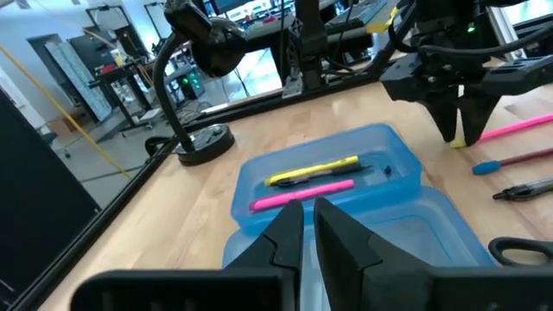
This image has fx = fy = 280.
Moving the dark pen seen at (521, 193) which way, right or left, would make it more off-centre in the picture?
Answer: right
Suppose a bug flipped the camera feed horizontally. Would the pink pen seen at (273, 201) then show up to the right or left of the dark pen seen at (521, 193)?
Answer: right
